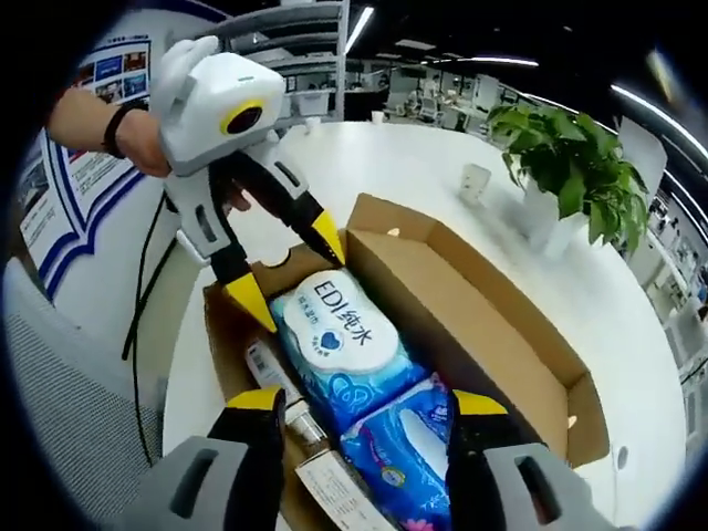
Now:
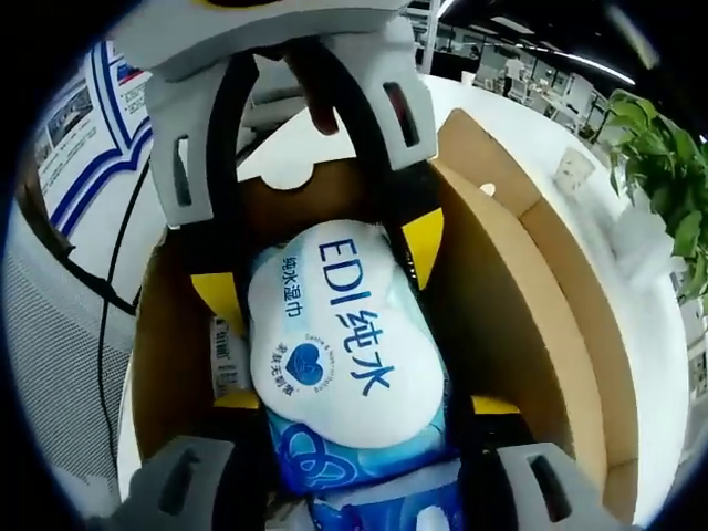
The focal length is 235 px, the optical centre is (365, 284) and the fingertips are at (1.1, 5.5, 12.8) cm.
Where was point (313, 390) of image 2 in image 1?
[338, 350]
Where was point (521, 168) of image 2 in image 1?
[418, 212]
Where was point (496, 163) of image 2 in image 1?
[399, 216]
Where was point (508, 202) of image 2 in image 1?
[412, 235]
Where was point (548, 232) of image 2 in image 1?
[447, 243]
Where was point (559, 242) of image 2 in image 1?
[456, 249]
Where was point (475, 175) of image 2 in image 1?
[383, 227]
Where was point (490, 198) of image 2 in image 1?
[395, 237]
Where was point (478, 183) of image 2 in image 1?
[385, 231]
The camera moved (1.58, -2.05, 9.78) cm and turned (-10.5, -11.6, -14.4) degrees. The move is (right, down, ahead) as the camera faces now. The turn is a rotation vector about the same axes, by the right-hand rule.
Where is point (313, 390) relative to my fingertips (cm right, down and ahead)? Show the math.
In image 1: (338, 350)
Lens distortion: small
Corrected for the turn = (338, 350) rotated by (10.5, 11.6, 14.4) degrees = (376, 303)
Disparity in y = 303 - 390 = -87 px
Pixels from centre = 303 - 284 = 19 px
Depth = (focal length × move down - pixels from centre × move ahead) / disparity = (235 × (-2.05) - 19 × 9.78) / (-87) = (-481.75 - 185.82) / (-87) = -667.57 / (-87) = 7.7 cm
Right of the camera ≈ -1.9 cm
Down from the camera ≈ 3.8 cm
Offset = (right, down, depth) - fingertips = (-1.9, 3.8, 7.7) - (1.1, 5.5, 12.8) = (-3.0, -1.7, -5.1) cm
Is that point where the fingertips would close? no
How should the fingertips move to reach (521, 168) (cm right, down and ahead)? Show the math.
In image 1: (418, 212)
Lens distortion: too large to triangulate
Depth by eye ≈ 14.4 cm
Right of the camera ≈ 12.8 cm
Down from the camera ≈ -9.6 cm
Offset = (right, down, depth) - fingertips = (12.8, -9.6, 14.4) - (1.1, 5.5, 12.8) = (11.7, -15.1, 1.6) cm
Is that point where the fingertips would close? no
